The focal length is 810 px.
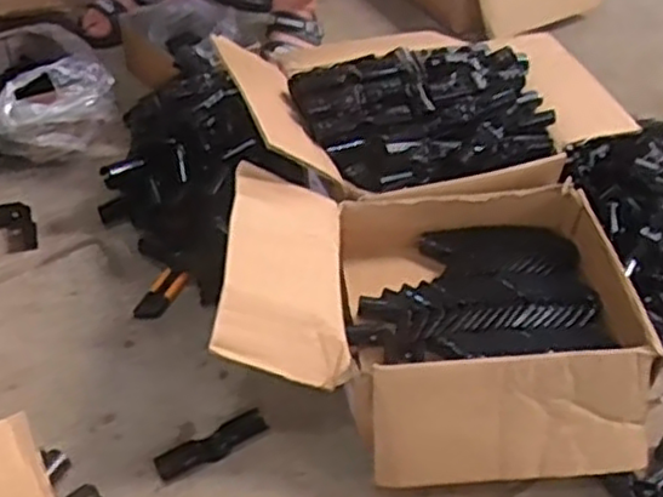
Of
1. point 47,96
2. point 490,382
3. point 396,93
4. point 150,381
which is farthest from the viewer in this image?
point 47,96

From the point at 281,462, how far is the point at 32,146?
0.65 m

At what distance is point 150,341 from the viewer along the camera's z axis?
993 mm

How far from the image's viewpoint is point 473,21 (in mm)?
1583

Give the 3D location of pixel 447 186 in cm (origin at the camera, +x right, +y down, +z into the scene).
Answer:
(15.0, -8.0, 103.5)

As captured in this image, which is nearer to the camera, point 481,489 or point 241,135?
point 481,489

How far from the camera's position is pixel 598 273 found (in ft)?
3.18

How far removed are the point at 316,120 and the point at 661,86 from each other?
2.508ft

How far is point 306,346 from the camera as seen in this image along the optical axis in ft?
2.73

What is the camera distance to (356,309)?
0.96m

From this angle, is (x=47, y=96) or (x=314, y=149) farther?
(x=47, y=96)

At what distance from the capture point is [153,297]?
3.368 feet

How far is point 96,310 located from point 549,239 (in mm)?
587

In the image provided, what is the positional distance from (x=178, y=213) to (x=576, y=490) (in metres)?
0.58

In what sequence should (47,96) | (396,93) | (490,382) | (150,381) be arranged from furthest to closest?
(47,96) → (396,93) → (150,381) → (490,382)

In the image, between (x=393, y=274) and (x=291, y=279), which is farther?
(x=393, y=274)

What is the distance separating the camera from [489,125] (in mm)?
1080

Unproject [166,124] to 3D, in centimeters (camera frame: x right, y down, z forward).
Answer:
(-23.0, -17.4, 113.0)

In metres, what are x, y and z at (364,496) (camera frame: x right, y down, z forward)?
(0.035, 0.268, 0.869)

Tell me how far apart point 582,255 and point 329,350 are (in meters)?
0.37

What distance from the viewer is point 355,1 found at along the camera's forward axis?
66.36 inches

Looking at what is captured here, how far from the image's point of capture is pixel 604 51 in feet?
5.34

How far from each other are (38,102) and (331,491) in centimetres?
71.1
